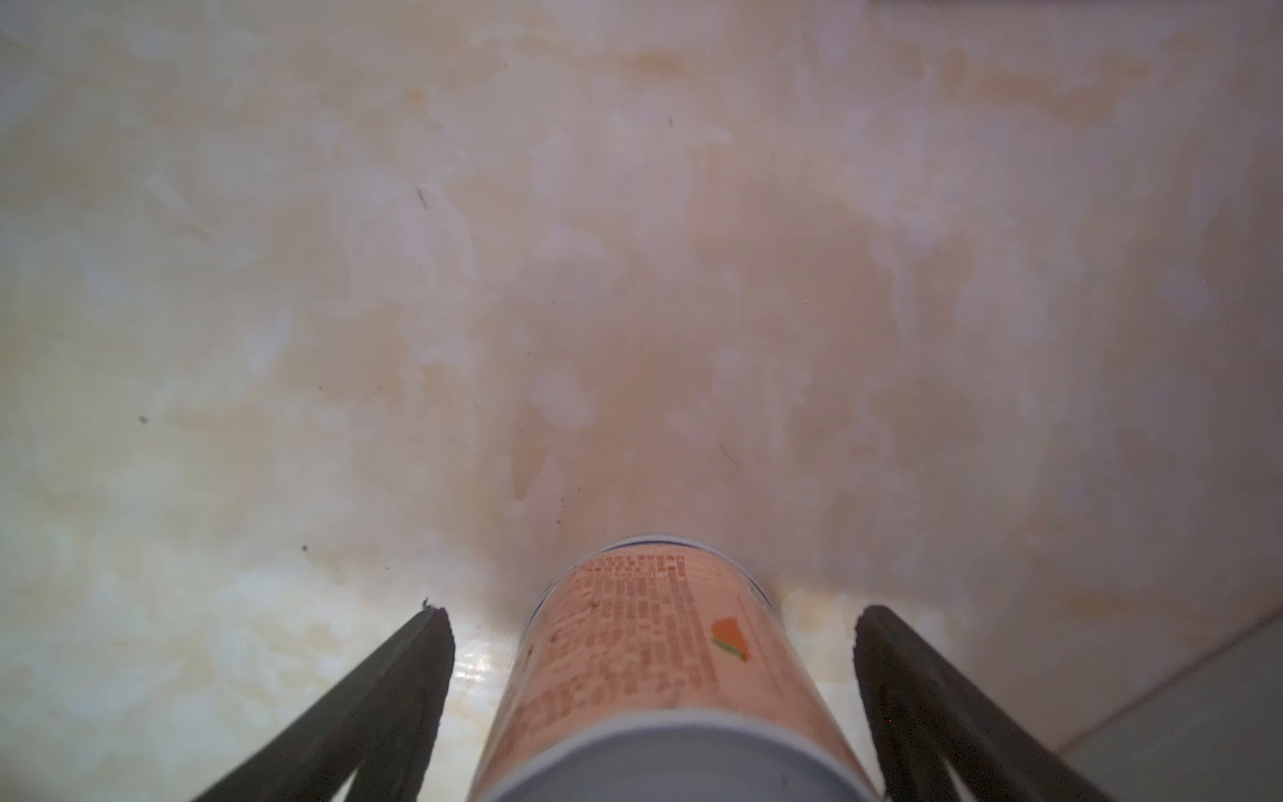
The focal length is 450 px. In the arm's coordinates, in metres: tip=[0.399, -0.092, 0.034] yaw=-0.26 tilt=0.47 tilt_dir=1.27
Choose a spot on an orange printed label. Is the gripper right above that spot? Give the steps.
Orange printed label: pixel (667, 667)
Where the gripper would land: (645, 641)
Offset right in the picture ≈ 0.003 m
Offset up in the picture ≈ 0.008 m (measured parallel to the ground, though from here the point appears below the landing spot)
Picture right, in the arm's axes = (cos(yaw), sin(yaw)) = (cos(-0.26), sin(-0.26)) = (0.966, -0.257)
Picture up, in the arm's axes = (-sin(yaw), cos(yaw)) = (0.257, 0.966)
Move = offset right × picture right + offset up × picture up = 0.003 × (0.966, -0.257) + 0.008 × (0.257, 0.966) = (0.005, 0.007) m
Target = tip + move = (0.399, -0.092) + (0.005, 0.007) = (0.404, -0.085) m
Distance to move = √(0.005² + 0.007²) = 0.009 m
Lined up (within 0.02 m)? 0.009 < 0.02, so yes
